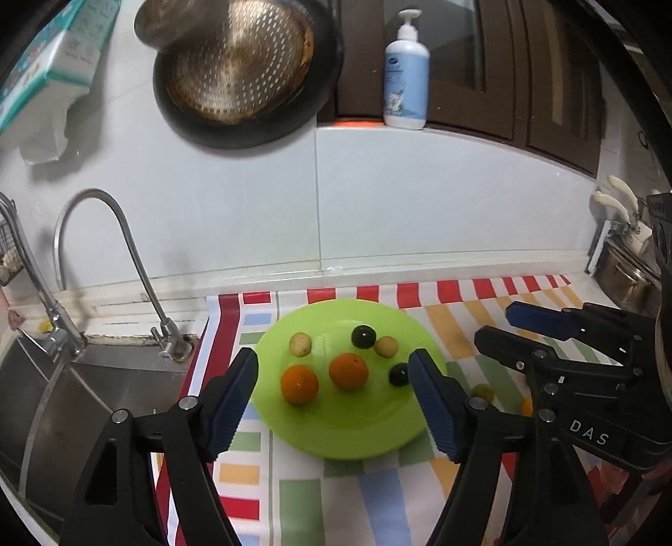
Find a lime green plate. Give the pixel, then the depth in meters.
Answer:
(357, 437), 0.209 meters

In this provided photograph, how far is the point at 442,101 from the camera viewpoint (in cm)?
30.7

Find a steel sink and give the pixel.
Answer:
(55, 399)

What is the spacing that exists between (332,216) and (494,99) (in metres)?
0.37

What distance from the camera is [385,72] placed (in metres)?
0.25

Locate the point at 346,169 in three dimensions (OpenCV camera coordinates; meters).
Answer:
(0.017, -0.146, 0.302)

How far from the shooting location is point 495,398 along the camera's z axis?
9.28 inches

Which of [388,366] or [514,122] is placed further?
[514,122]

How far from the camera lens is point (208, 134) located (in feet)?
0.75

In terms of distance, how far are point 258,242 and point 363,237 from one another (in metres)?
0.15

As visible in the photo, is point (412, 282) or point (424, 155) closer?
point (424, 155)

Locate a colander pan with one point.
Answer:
(240, 67)

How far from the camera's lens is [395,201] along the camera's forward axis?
13.16 inches

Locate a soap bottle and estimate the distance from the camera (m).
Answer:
(406, 76), 0.237 m

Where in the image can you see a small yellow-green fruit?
(483, 392)

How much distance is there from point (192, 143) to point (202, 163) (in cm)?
3.1

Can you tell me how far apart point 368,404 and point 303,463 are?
0.09 meters

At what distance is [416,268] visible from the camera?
0.39 m

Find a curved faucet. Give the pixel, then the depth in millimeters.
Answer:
[134,252], 226 millimeters

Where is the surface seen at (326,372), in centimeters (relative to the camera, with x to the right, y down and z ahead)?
(-0.7, 9.9, 28.1)

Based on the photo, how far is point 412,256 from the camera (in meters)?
0.39

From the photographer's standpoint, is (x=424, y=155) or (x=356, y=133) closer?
(x=356, y=133)

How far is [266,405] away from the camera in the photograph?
0.760 feet
